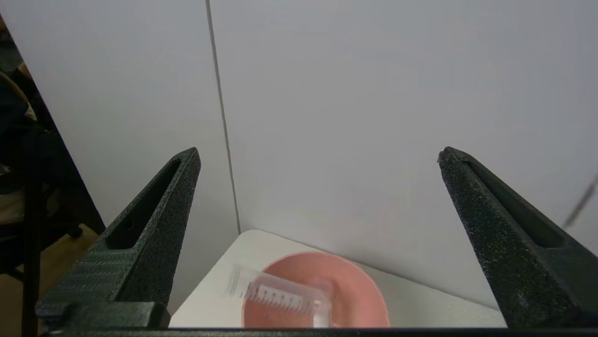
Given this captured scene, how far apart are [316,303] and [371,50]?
0.976ft

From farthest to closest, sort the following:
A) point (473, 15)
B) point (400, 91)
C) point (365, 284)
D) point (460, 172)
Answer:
point (365, 284), point (400, 91), point (473, 15), point (460, 172)

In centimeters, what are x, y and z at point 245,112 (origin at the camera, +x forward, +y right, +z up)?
(38.8, -6.5, 6.9)

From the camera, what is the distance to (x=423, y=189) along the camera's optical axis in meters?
0.346

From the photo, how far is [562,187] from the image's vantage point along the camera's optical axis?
283 mm

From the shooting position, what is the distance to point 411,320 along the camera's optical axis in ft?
1.241

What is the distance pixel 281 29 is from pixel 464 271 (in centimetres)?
36.7

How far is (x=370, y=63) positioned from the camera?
0.296m

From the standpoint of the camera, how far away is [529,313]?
0.071 m

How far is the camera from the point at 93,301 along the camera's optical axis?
61mm

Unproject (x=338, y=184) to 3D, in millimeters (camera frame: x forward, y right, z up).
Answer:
(391, 55, -23)

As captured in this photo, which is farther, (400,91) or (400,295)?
(400,295)

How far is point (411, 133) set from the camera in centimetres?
31.6

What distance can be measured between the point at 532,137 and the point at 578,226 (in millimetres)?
109

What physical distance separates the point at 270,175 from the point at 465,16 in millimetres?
289

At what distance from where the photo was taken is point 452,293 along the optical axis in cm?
41.0

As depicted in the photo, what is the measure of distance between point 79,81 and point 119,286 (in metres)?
0.549

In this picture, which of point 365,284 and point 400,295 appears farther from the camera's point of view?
point 400,295

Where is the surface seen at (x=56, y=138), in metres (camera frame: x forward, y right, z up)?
(0.738, -0.592, 0.068)

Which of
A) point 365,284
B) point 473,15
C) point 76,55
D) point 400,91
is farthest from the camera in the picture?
point 76,55

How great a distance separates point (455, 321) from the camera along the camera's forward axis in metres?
0.377

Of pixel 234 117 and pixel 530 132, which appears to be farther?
pixel 234 117

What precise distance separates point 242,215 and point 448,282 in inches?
12.59
